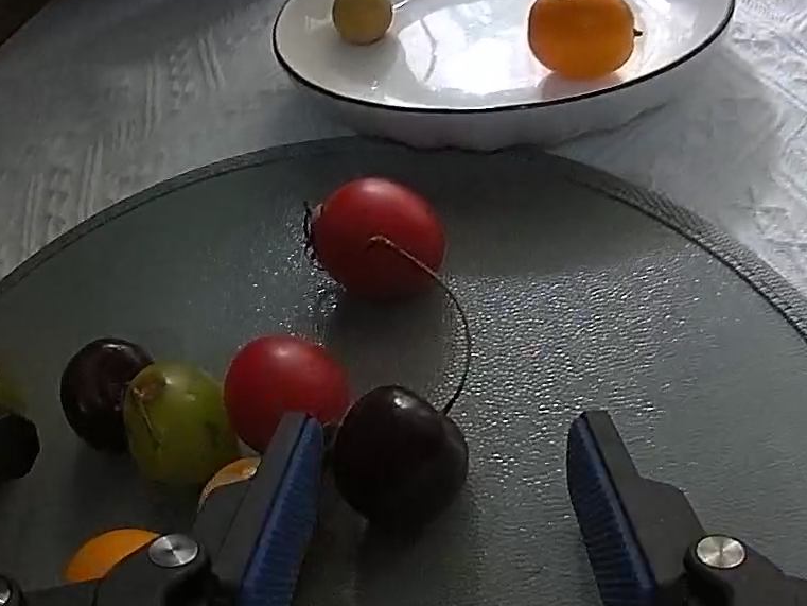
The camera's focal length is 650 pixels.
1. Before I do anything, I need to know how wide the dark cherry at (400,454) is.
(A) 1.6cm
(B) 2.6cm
(B) 2.6cm
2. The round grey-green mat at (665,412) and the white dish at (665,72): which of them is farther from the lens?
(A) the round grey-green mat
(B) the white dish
(B) the white dish
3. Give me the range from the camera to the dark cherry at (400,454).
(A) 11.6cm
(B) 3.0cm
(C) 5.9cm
(A) 11.6cm
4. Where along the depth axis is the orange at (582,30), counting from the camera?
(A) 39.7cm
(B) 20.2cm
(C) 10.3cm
(B) 20.2cm
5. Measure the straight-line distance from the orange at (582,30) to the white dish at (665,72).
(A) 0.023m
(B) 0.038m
(B) 0.038m
